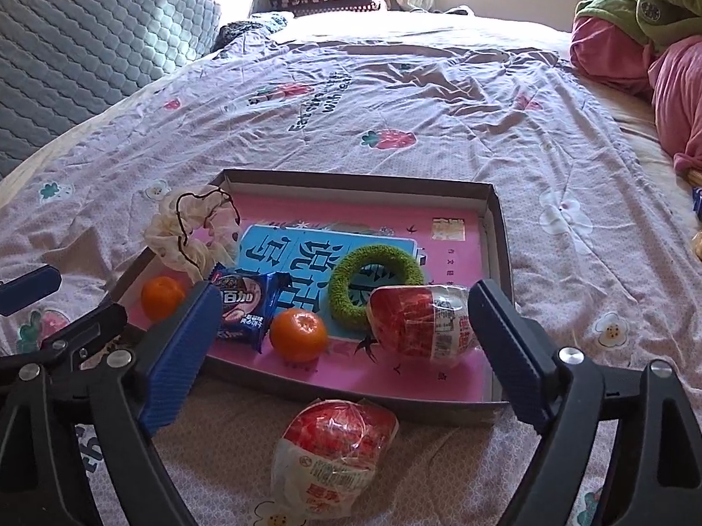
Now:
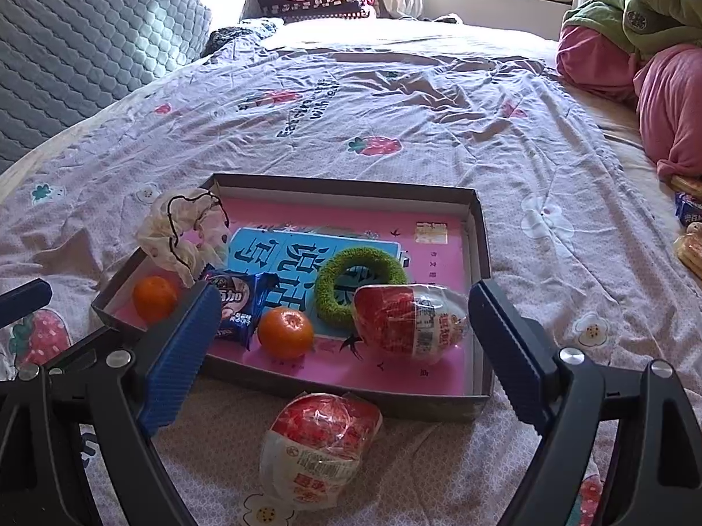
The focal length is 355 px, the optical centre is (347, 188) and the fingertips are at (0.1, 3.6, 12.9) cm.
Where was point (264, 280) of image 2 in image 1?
[277, 279]
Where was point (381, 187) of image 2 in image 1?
[396, 182]
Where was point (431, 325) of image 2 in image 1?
[451, 328]
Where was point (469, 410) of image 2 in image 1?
[488, 416]
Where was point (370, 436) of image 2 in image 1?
[385, 443]
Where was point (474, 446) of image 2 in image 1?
[492, 453]
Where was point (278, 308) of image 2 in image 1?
[291, 309]
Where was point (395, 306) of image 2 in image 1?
[412, 308]
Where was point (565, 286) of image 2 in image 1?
[585, 284]
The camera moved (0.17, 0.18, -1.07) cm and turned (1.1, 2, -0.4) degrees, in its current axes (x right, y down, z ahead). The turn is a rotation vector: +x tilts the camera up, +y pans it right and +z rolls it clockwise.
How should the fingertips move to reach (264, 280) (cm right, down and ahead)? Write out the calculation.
In image 1: (277, 279)
Lens distortion: small
Corrected for the turn = (277, 279) rotated by (-1.1, -2, 0.4) degrees = (263, 286)
Parallax in y = 286 - 280 = 6 px, too small to triangulate
Depth by eye ≈ 26.4 cm
Right of the camera ≈ -6.4 cm
Down from the camera ≈ 7.2 cm
Offset = (right, down, depth) - fingertips = (-6.4, 7.2, 26.4) - (0.1, 3.6, 12.9) = (-6.5, 3.6, 13.5) cm
Between the fingers? no
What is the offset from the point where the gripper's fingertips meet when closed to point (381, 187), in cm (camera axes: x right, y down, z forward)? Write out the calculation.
In image 1: (396, 182)
Lens distortion: small
Corrected for the turn = (396, 182) rotated by (-1.1, -2, 0.4) degrees = (383, 189)
Parallax in x = 383 - 381 = 2 px, too small to triangulate
Depth by eye ≈ 36.8 cm
Right of the camera = (x - centre x) × depth / focal length = (381 - 347) × 36.8 / 355 = 3.5 cm
Down from the camera = (y - centre y) × depth / focal length = (187 - 188) × 36.8 / 355 = -0.1 cm
Offset = (right, down, depth) - fingertips = (3.5, -0.1, 36.8) - (0.1, 3.6, 12.9) = (3.4, -3.7, 23.9) cm
Between the fingers? no
